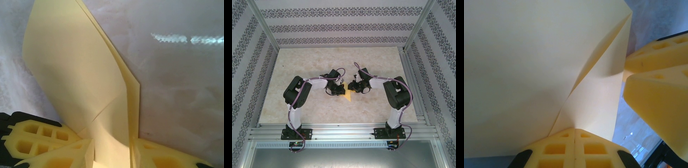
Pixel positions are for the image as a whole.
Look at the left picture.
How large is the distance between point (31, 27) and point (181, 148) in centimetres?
14.6

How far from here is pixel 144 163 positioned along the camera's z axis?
0.208 ft

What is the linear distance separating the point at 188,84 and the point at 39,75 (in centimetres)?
13.6

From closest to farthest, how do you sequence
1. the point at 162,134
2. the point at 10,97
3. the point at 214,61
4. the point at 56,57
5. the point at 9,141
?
the point at 214,61
the point at 162,134
the point at 9,141
the point at 56,57
the point at 10,97

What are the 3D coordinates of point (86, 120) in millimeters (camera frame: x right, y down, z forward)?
(-19, 28, 122)

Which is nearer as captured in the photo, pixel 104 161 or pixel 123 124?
pixel 123 124

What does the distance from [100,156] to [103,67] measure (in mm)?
69

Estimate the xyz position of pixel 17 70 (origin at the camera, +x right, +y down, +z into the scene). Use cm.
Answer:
(-11.5, -1.6, 19.7)

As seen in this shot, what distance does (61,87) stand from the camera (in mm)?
135

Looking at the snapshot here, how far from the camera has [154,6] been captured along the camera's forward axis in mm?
66

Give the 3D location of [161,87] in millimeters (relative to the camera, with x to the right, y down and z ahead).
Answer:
(23, 2, 74)

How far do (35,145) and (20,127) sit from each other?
2.0 centimetres

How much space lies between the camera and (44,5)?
0.119m

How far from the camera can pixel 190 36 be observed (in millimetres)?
60

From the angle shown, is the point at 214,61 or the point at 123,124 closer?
the point at 214,61

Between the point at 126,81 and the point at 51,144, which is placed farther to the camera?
the point at 51,144

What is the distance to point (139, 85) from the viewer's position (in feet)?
0.267

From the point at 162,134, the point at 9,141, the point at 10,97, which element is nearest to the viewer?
the point at 162,134

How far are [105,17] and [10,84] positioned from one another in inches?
8.18

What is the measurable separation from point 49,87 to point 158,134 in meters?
0.107

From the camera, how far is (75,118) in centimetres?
13.3

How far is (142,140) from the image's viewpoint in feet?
0.278

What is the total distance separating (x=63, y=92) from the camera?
135mm
